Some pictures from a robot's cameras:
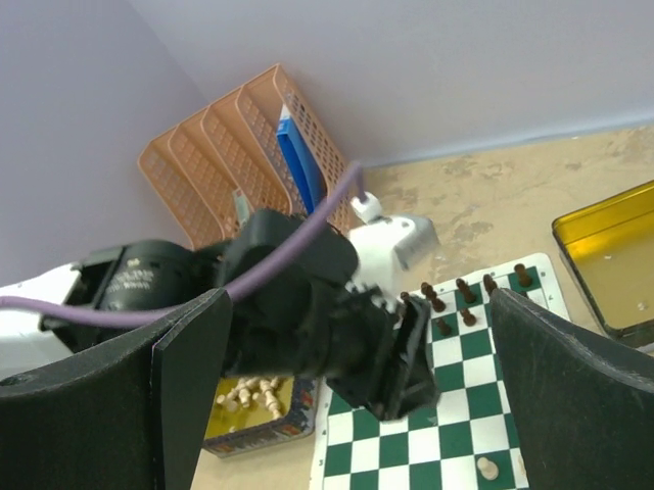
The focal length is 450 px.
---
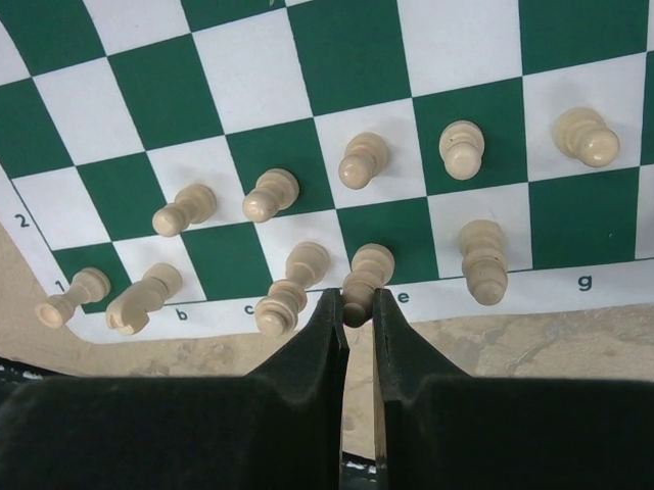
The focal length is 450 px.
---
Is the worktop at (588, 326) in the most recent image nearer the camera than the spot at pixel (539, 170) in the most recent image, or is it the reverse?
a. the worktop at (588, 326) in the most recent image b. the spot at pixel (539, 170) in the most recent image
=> b. the spot at pixel (539, 170) in the most recent image
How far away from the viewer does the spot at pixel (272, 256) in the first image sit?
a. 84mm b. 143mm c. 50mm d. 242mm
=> d. 242mm
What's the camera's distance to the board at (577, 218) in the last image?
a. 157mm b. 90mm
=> a. 157mm
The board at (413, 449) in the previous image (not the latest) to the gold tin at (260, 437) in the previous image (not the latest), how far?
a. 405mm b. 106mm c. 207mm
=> c. 207mm
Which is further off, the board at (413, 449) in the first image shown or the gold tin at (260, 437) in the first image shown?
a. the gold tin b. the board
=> a. the gold tin
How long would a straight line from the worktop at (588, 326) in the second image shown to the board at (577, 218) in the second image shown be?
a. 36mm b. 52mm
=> b. 52mm
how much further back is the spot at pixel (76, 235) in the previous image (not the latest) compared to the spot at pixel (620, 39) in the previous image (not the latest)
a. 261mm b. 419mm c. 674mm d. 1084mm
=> a. 261mm
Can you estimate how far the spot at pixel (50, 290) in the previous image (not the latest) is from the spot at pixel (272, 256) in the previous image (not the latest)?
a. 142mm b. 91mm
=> a. 142mm
